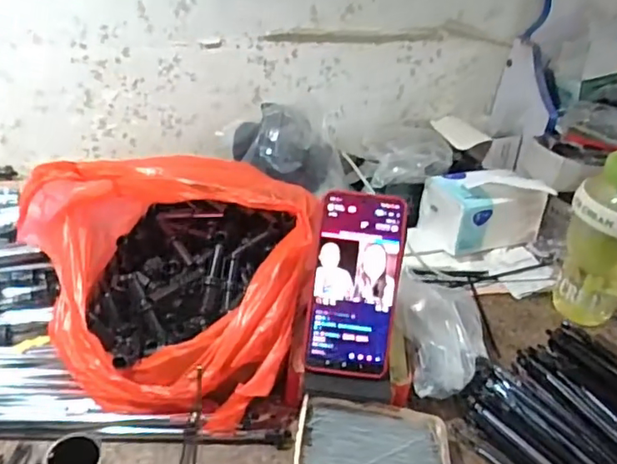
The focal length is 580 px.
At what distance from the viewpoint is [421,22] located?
32.66 inches

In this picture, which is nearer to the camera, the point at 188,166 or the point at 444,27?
the point at 188,166

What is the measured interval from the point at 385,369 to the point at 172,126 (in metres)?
0.470

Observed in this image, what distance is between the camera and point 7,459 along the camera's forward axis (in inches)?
19.14

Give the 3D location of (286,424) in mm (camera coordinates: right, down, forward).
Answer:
(-21, 185, 554)

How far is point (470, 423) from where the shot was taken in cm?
56.1

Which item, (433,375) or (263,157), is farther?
(263,157)

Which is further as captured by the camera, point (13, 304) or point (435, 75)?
point (435, 75)

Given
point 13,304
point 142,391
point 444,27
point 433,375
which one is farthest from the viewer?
point 444,27

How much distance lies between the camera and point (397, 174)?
78.9 centimetres

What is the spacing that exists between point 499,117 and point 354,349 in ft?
1.875

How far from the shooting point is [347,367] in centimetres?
52.7

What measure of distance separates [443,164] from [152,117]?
1.327ft

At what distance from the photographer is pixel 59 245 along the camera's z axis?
551 millimetres

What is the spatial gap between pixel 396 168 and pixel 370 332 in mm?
323

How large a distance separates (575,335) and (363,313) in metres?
0.238

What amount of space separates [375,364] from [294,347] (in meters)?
0.078

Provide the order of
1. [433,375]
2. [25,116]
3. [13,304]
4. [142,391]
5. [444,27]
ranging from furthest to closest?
1. [444,27]
2. [25,116]
3. [13,304]
4. [433,375]
5. [142,391]

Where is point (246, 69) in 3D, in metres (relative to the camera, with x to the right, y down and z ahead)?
(-0.086, -0.224, 0.797)

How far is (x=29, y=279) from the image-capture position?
63.7 cm

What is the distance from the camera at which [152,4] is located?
706 mm

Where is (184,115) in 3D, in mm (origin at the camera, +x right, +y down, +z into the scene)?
(-173, -163, 808)

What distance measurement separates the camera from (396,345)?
0.577 metres
